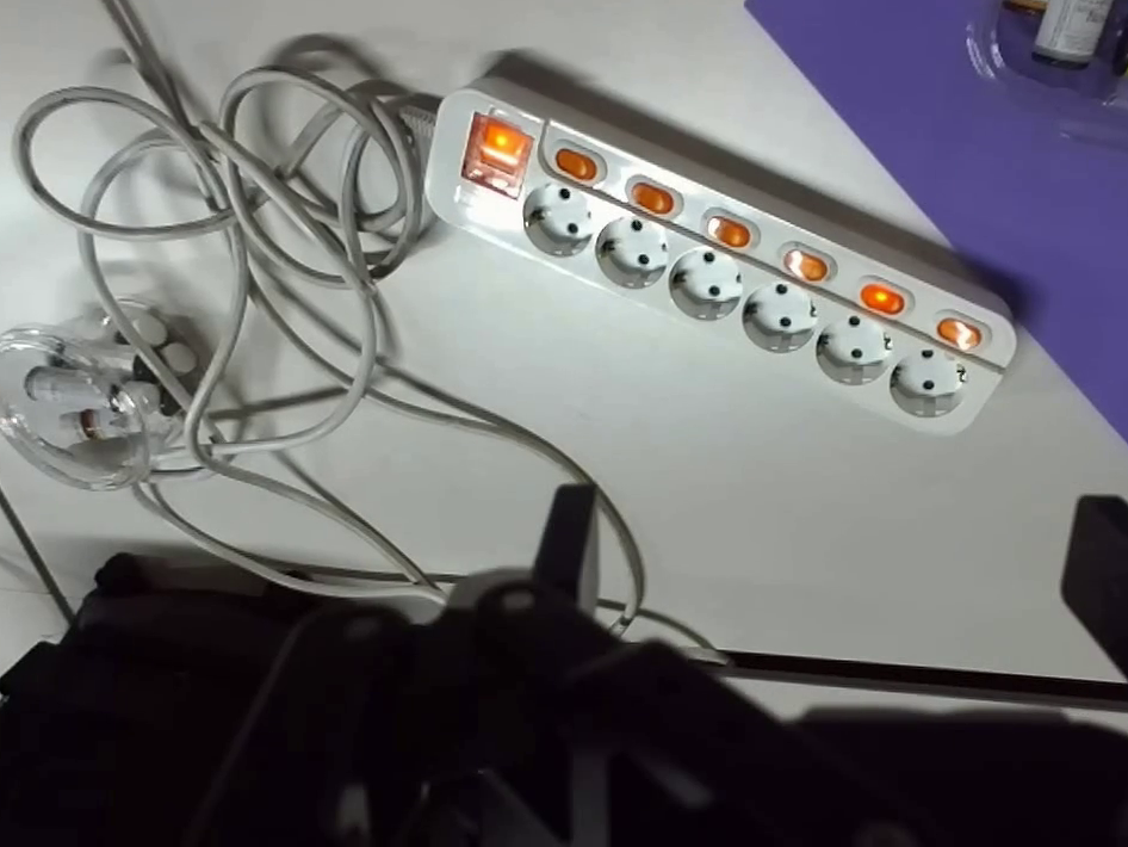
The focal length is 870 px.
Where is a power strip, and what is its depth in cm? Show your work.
Position in the image: (544, 180)
Edges: (435, 134), (998, 381)
Size in the image = sqrt((998 - 435)^2 + (381 - 134)^2) = 615 px
Real size: about 31.4 cm
Distance from the camera = focal length * real size / size in the image = 870 * 31.4 / 615 = 44.4 cm
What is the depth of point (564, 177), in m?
0.446
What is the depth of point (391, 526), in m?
0.653
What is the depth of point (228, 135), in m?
0.507
